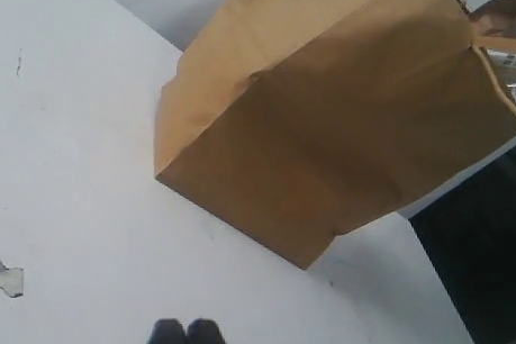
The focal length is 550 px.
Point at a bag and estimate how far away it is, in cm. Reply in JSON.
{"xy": [338, 90], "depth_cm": 43.6}
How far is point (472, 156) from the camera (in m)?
0.480
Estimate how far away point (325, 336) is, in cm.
53.8
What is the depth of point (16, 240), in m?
0.332
